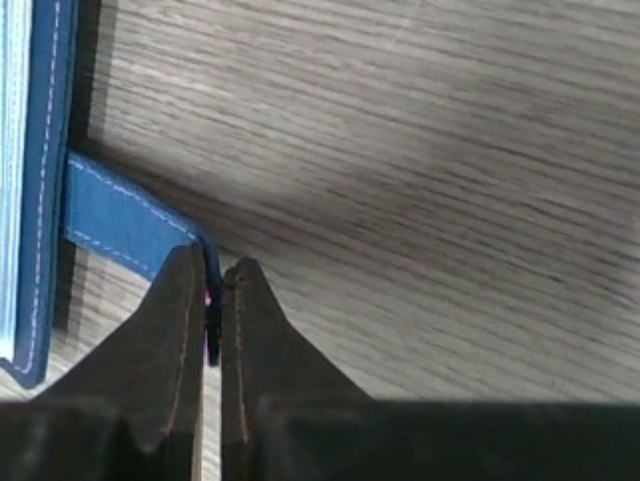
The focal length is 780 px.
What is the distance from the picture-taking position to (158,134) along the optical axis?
16.0 centimetres

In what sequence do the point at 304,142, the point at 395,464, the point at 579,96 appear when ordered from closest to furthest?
the point at 395,464 < the point at 579,96 < the point at 304,142

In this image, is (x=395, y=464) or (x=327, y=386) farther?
(x=327, y=386)

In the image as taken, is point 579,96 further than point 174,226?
No

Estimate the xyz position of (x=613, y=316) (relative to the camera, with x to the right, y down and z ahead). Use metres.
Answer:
(0.046, 0.012, 0.131)

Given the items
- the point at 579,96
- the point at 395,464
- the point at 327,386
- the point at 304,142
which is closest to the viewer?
the point at 395,464

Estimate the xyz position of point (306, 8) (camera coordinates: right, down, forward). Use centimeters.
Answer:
(-0.3, -4.1, 13.8)

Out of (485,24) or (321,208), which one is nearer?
(485,24)

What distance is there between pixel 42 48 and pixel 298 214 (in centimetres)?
6.0

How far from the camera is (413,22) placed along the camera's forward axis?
0.427 feet

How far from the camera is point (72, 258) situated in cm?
18.1

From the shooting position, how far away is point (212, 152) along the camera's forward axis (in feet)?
0.51

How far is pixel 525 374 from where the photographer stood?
140mm

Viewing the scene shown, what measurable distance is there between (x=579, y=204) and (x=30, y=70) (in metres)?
0.10

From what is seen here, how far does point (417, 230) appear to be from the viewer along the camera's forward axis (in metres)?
0.14

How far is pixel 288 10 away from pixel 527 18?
0.137 feet

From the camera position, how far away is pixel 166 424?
0.234ft

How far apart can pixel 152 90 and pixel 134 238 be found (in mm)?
31

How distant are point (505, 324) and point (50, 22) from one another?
0.331 feet

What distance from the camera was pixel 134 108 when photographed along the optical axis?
161mm

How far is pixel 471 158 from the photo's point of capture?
0.13 m

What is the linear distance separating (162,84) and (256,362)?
0.270ft

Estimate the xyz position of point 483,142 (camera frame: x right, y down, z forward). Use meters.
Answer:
(0.027, -0.016, 0.131)
